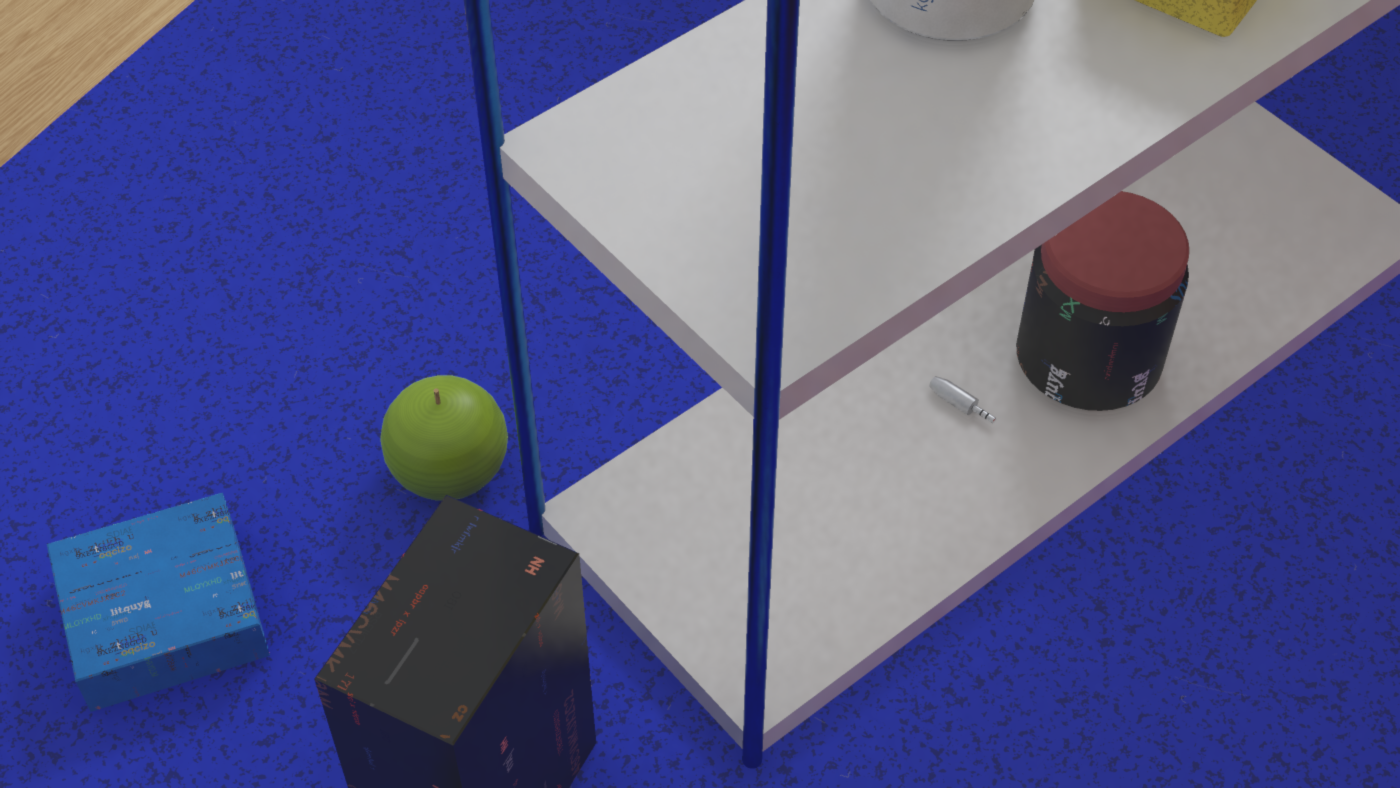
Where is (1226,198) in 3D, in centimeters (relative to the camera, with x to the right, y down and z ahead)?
(30.0, -11.1, 113.9)

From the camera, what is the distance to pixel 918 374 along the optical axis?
3.482ft

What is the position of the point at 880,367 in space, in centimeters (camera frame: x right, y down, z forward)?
(9.6, -1.4, 106.4)

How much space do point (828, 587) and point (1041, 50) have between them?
0.291 meters

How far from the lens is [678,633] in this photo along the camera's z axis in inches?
37.97

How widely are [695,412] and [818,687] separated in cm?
17.3

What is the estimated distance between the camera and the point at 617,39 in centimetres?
124.6

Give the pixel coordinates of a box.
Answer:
(466, 664)

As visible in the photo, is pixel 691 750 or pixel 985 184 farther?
pixel 691 750

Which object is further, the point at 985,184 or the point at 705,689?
the point at 705,689

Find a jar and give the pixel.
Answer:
(1104, 304)

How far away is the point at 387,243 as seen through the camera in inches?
44.98

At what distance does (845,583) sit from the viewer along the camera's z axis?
3.221ft

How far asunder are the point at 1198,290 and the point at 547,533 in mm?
382

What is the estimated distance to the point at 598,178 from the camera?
78.9cm

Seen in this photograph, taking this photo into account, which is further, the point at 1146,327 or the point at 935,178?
the point at 1146,327

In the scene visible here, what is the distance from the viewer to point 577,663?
0.872 metres

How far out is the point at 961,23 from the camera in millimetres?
824

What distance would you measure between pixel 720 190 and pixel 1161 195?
439mm
